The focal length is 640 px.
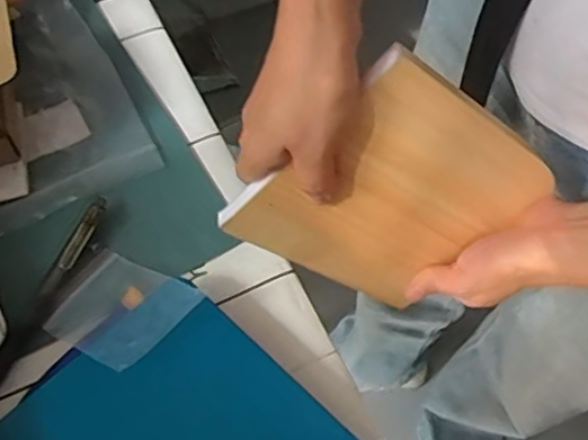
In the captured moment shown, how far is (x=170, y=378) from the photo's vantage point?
34.6 cm

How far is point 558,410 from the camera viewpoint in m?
0.564

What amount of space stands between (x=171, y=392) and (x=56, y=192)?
158 mm

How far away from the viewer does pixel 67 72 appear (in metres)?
0.475

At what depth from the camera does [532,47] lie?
0.325 metres

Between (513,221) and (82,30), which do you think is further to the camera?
(82,30)

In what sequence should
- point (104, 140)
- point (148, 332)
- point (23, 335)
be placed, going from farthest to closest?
point (104, 140) > point (23, 335) > point (148, 332)

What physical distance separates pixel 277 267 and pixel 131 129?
0.482 feet

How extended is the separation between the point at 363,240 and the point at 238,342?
97 mm

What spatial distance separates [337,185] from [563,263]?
12.7 centimetres

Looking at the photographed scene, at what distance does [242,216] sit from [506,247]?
0.151 meters

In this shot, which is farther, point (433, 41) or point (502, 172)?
point (433, 41)

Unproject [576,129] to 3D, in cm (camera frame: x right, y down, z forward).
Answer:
(15.1, -4.8, 33.7)

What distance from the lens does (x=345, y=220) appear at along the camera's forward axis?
37.7cm

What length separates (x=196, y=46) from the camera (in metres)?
1.474

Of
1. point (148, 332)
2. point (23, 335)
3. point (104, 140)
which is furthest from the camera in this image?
point (104, 140)

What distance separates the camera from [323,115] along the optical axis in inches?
11.54

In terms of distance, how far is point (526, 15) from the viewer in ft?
1.050

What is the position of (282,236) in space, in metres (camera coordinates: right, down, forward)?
(-0.007, 0.010, 0.383)

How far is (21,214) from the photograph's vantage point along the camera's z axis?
1.353ft

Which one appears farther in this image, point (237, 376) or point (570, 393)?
point (570, 393)

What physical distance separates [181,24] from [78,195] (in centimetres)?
116.1

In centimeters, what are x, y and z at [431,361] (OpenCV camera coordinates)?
(23.0, 23.6, 106.7)
